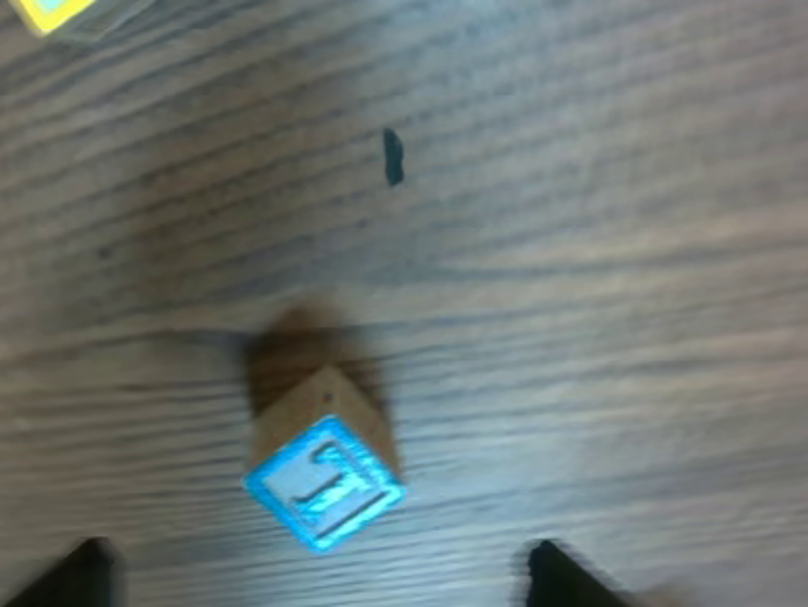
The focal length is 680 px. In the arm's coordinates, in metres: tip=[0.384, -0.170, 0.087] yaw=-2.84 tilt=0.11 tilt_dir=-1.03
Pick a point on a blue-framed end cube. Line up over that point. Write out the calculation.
Blue-framed end cube: at (328, 487)
Spot straight below the gripper: (315, 345)
Error right in the image ≈ 0.003 m
Error up in the image ≈ -0.026 m
Image right, in the arm's axes = (cos(yaw), sin(yaw)) = (cos(-2.84), sin(-2.84)) = (-0.955, -0.297)
Image up, in the arm's axes = (-sin(yaw), cos(yaw)) = (0.297, -0.955)
Move = error right · image right + error up · image up = 0.003 · (-0.955, -0.297) + (-0.026) · (0.297, -0.955) = (-0.011, 0.024) m
New position = tip + move = (0.384, -0.170) + (-0.011, 0.024) = (0.373, -0.146) m
Distance to move = √((-0.011)² + 0.024²) = 0.026 m
Lined up before moving (within 0.02 m)? 0.026 ≥ 0.02, so no
